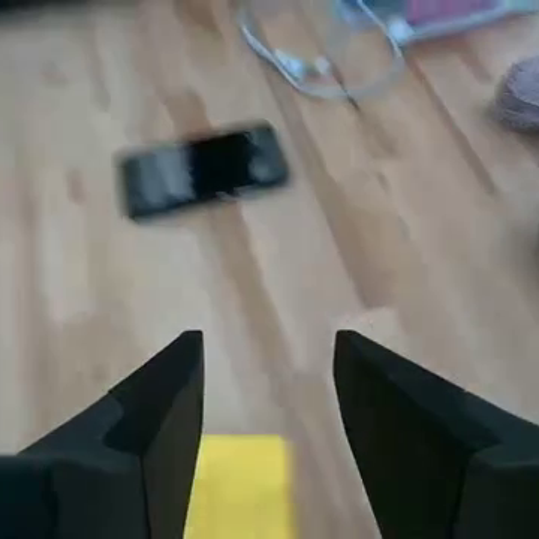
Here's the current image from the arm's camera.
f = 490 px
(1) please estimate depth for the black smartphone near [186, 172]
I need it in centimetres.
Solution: That's 46.0 centimetres.
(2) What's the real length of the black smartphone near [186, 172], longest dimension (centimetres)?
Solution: It's about 15.5 centimetres long.
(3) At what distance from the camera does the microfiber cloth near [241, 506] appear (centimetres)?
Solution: Somewhere near 29.9 centimetres.
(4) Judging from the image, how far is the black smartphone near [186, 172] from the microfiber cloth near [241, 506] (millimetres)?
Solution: I get 291 millimetres.
